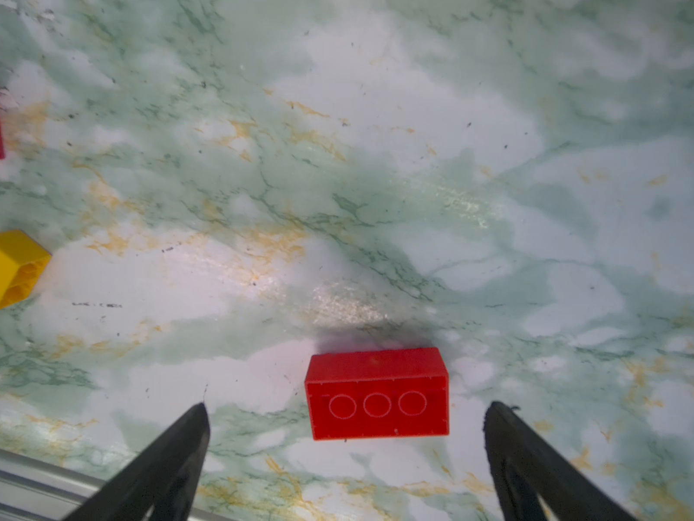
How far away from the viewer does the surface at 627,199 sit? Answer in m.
Approximately 0.126 meters

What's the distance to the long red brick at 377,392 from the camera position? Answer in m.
Approximately 0.134 meters

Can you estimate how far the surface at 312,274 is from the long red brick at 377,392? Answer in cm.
Approximately 5.9 centimeters

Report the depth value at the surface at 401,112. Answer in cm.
Approximately 12.0 centimeters

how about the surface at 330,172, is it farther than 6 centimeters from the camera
Yep

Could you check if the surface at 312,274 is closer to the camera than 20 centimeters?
Yep

